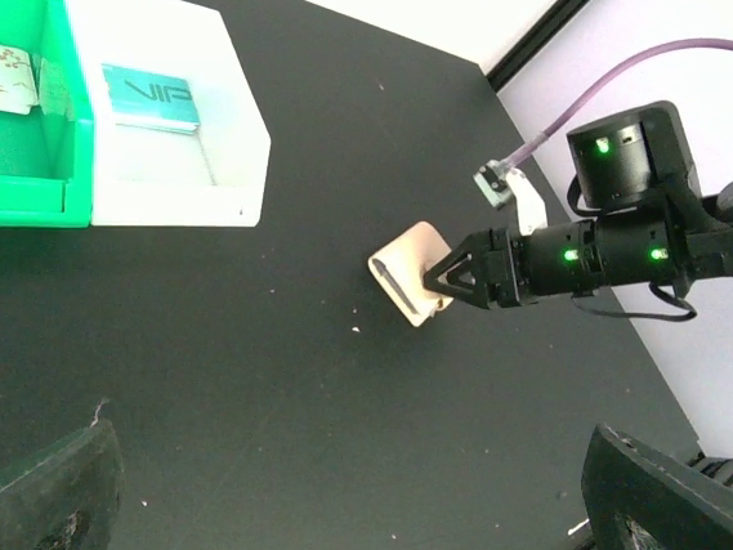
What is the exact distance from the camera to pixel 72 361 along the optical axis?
290mm

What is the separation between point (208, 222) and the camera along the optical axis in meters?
0.367

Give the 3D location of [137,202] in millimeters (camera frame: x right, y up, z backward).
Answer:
(-150, 47, -326)

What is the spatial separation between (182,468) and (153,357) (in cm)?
7.2

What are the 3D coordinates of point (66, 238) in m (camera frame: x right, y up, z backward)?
(-0.198, 0.024, -0.325)

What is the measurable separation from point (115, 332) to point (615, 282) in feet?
1.157

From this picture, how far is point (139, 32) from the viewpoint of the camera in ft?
1.293

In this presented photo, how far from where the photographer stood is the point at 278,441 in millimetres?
341

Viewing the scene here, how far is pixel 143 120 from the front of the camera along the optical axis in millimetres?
401

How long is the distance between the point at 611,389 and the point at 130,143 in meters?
0.587

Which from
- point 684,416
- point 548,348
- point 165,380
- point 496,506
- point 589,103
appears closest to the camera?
point 165,380

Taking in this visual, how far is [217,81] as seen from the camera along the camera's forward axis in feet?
1.335

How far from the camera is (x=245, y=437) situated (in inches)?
12.93

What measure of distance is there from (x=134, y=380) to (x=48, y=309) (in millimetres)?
67

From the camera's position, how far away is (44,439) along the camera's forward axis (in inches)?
10.35

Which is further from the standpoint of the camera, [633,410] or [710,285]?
[710,285]

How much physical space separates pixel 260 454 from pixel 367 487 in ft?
0.281

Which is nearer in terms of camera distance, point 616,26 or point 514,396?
point 514,396

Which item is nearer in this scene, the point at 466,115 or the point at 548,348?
the point at 548,348

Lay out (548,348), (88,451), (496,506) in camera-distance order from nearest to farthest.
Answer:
1. (88,451)
2. (496,506)
3. (548,348)

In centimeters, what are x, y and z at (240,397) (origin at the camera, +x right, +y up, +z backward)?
(-8.6, -8.3, -34.1)

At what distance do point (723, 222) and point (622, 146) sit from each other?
0.259 ft

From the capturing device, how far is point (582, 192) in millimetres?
379
